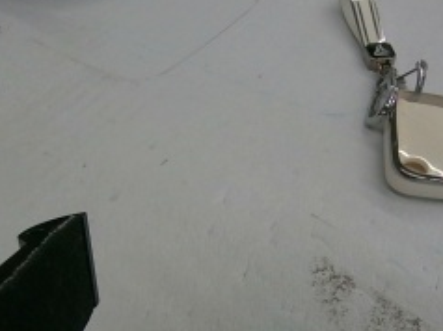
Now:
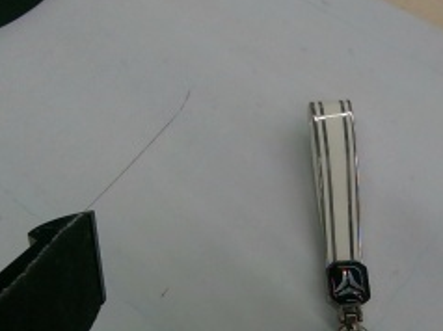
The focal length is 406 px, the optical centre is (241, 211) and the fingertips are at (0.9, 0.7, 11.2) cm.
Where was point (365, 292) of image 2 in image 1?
[392, 54]
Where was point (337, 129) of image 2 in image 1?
[366, 5]
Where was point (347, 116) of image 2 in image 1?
out of view
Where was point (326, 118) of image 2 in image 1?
out of view
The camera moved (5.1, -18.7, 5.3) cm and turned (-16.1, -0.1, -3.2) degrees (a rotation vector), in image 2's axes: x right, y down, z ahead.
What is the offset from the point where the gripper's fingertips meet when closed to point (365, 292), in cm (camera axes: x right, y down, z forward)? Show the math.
Same point in image 1: (392, 54)
Lens distortion: small
With the camera's turn undone = (392, 54) rotated by (16.1, 0.1, 3.2) degrees = (432, -87)
Shift in y = -87 - 292 = -379 px
Pixels from centre = -87 - 211 = -298 px
Depth = (focal length · move down - pixels from centre · move ahead) / shift = (406 · (-18.7) - (-298) · 5.3) / (-379) = (-7592.2 - (-1579.4)) / (-379) = -6012.8 / (-379) = 15.9 cm
Right of the camera = (x - centre x) · depth / focal length = (365 - 241) · 15.9 / 406 = 4.9 cm
Down from the camera = (y - centre y) · depth / focal length = (292 - 211) · 15.9 / 406 = 3.2 cm
Offset = (right, down, depth) - fingertips = (4.9, 3.2, 15.9) - (0.9, 0.7, 11.2) = (4.0, 2.5, 4.7) cm
Between the fingers? no
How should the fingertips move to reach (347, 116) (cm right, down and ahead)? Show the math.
Same point in image 1: out of view, so can't triangulate
Depth ≈ 17.1 cm
Right of the camera = (x - centre x) · depth / focal length = (347 - 241) · 17.1 / 406 = 4.5 cm
Down from the camera = (y - centre y) · depth / focal length = (116 - 211) · 17.1 / 406 = -4.0 cm
Offset = (right, down, depth) - fingertips = (4.5, -4.0, 17.1) - (0.9, 0.7, 11.2) = (3.6, -4.7, 5.9) cm
Between the fingers? no
